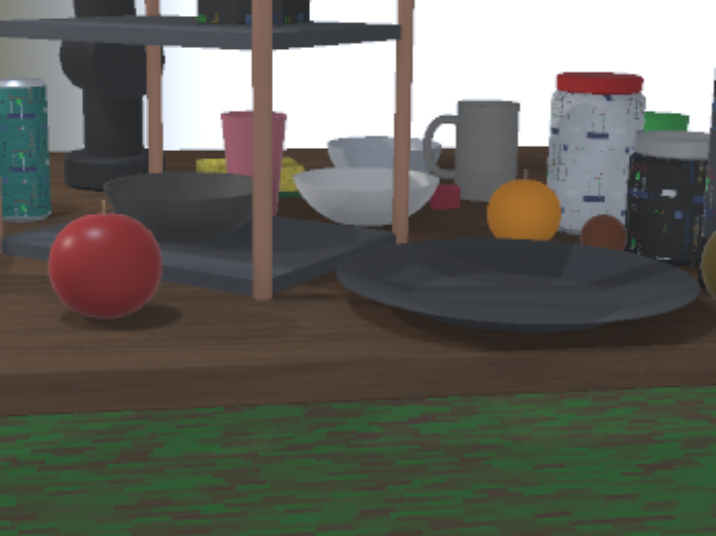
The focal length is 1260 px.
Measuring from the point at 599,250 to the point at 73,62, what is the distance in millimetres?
653

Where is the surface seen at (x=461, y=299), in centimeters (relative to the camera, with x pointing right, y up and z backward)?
(7.7, -2.4, -93.7)

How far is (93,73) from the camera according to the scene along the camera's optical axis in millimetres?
1345

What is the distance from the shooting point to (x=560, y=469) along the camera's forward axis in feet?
7.534

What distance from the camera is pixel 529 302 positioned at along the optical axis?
0.934m

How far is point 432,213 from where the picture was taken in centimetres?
129.0

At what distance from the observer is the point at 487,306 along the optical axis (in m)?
0.921

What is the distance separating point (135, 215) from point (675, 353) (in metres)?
0.463

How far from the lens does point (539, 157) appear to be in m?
1.690

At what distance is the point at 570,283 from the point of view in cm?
99.2

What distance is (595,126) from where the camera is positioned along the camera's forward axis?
3.817 feet

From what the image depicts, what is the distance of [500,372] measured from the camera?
826 millimetres

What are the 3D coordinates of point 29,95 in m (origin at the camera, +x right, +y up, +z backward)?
(-0.308, 0.162, -1.184)

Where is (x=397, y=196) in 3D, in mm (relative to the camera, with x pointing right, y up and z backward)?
(35, 63, -1119)
